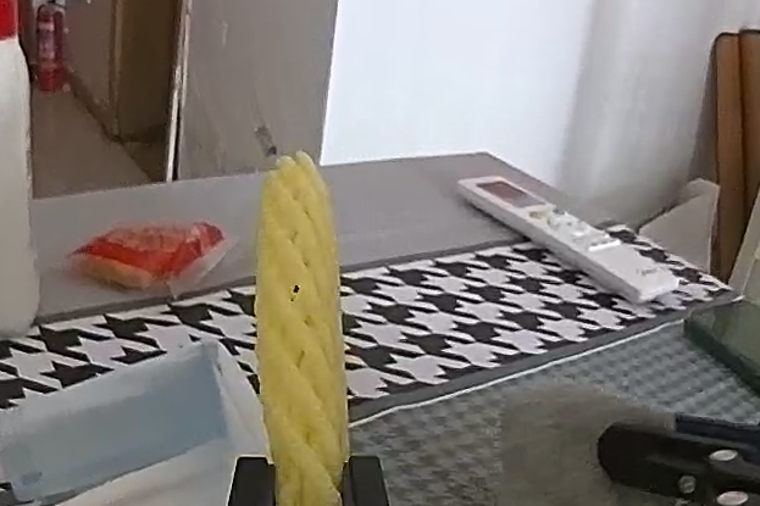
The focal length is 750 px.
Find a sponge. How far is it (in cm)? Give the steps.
Position in the image: (301, 359)
Edge pixels: (264, 424), (346, 419)
Apparent span = √((346 - 264)² + (424 - 419)²) = 82 px
Actual span ≈ 1.3 cm
Distance = focal length · actual span / apparent span = 750 · 1.3 / 82 = 11.9 cm
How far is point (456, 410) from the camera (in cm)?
34.9
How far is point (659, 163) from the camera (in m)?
2.084
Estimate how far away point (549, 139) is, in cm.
180.2
